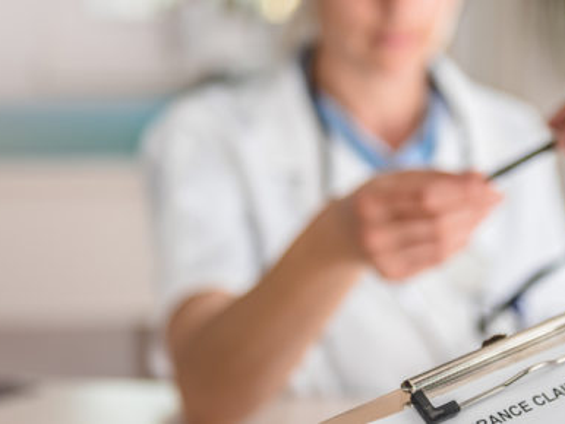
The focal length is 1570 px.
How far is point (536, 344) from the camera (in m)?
0.935
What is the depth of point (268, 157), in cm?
159.9
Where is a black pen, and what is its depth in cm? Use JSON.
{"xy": [523, 160], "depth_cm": 115.7}
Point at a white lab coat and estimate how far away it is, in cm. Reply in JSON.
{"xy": [275, 195], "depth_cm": 160.6}
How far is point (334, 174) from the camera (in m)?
1.611
